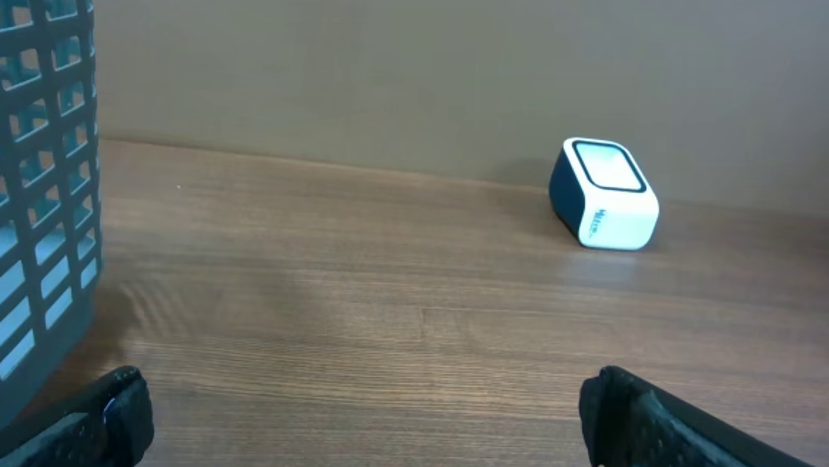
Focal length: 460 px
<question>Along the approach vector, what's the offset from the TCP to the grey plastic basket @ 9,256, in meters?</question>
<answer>0.114</answer>
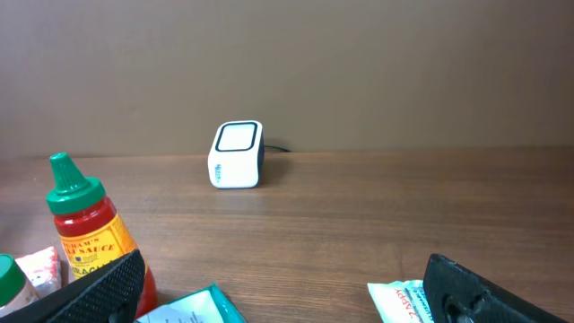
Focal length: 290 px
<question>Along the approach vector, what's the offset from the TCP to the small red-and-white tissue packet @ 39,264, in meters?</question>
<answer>0.192</answer>
